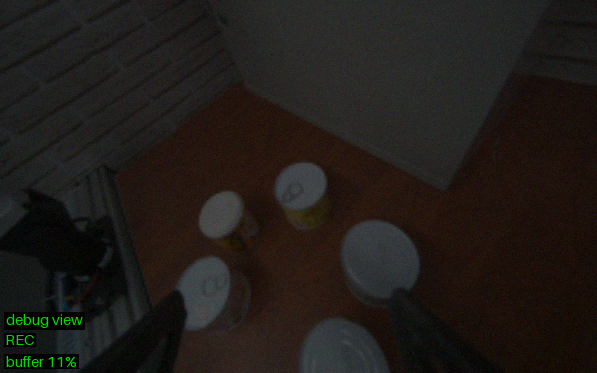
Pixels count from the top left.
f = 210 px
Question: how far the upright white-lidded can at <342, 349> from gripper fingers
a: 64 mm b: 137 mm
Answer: b

